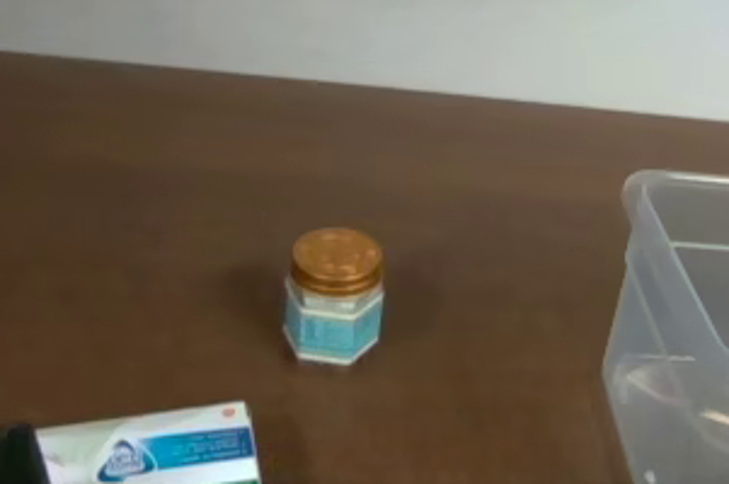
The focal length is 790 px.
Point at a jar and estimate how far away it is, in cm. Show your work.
Position in the image: (340, 257)
Endpoints: (334, 228), (334, 361)
Size in the image = 361 − 228 = 133 px
Actual size ≈ 5.9 cm
Depth = focal length × actual size / size in the image = 790 × 5.9 / 133 = 35.0 cm
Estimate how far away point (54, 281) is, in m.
0.381
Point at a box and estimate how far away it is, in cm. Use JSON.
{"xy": [156, 473], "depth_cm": 26.1}
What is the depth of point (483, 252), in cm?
44.9
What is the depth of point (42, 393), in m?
0.321
